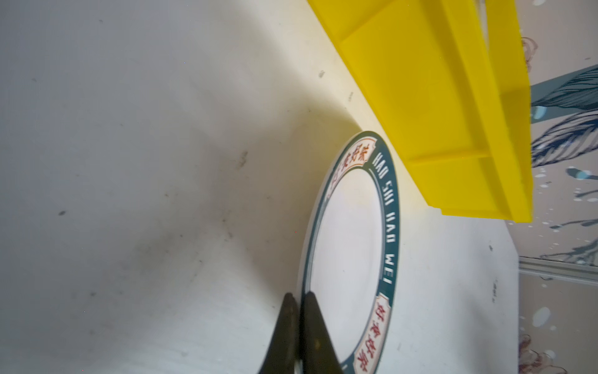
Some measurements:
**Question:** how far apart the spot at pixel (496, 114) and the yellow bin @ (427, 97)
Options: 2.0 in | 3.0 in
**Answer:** 2.0 in

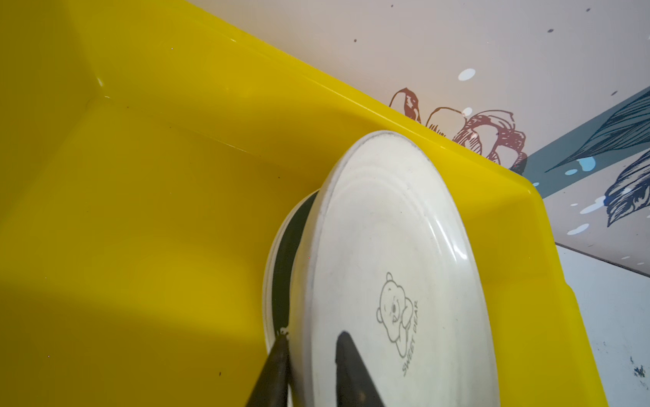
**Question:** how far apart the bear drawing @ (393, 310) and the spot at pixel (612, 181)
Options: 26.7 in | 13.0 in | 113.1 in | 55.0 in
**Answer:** 13.0 in

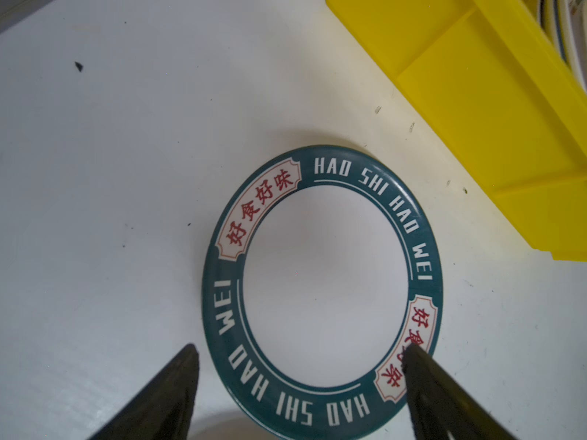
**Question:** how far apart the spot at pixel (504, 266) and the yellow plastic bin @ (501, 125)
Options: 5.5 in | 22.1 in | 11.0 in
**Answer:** 5.5 in

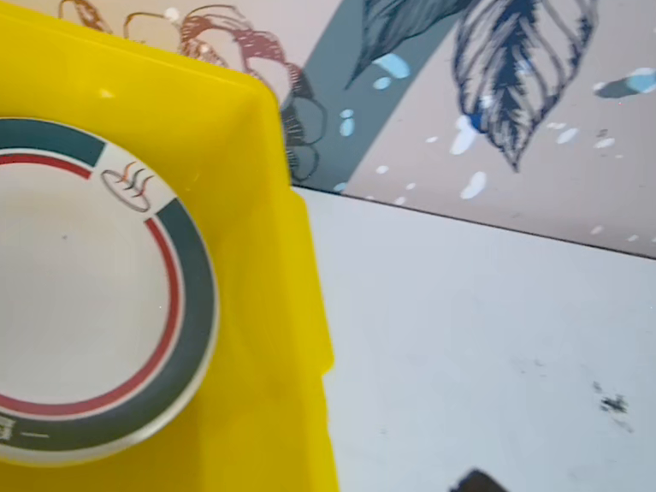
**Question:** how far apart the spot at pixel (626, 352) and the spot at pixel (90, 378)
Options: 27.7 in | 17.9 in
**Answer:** 17.9 in

